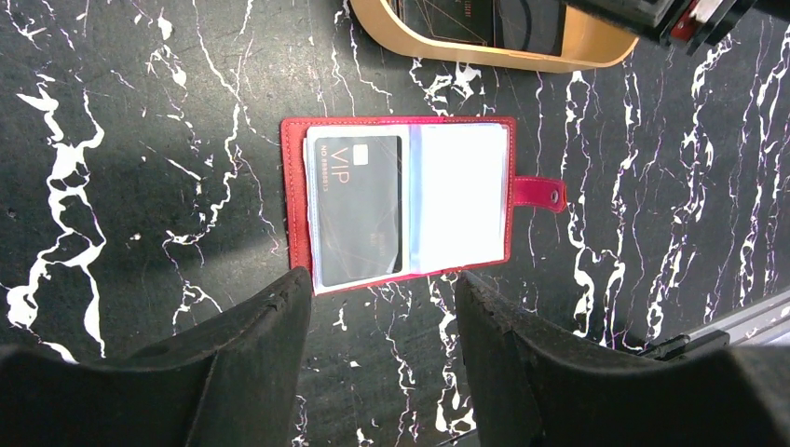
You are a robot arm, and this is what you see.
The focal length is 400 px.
- How far is the red card holder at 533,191 from where the picture was taken? [cm]
= 28.1
- distance left right from fingers to the red card holder? [cm] Count right as positive.
= +10.4
- How far do I need to slide sideways to line up with the black credit card at 358,160? [cm] Count right as positive.
= -1.4
- Is the wallet within a radius of 17 centimeters around the gripper fingertips?
= Yes
